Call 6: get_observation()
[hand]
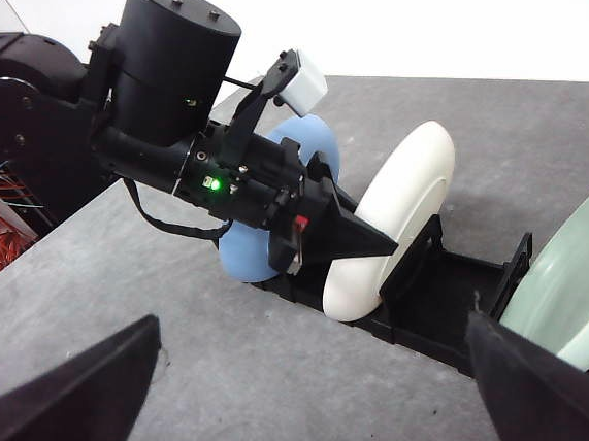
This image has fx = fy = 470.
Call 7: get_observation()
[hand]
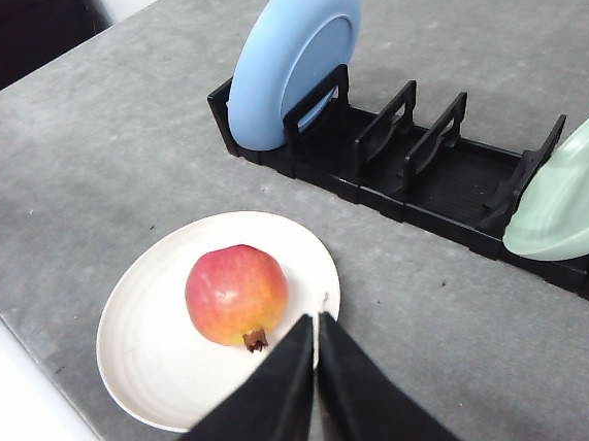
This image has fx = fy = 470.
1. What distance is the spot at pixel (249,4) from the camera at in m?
0.829
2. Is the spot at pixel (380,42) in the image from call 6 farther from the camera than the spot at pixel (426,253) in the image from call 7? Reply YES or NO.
YES
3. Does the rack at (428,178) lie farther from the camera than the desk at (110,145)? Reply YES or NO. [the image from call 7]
NO
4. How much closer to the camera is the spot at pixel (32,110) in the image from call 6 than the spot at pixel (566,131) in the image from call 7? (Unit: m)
0.186
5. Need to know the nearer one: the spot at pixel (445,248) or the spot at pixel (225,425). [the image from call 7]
spot at pixel (225,425)
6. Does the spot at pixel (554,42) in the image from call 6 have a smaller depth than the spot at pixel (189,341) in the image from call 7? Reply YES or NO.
NO
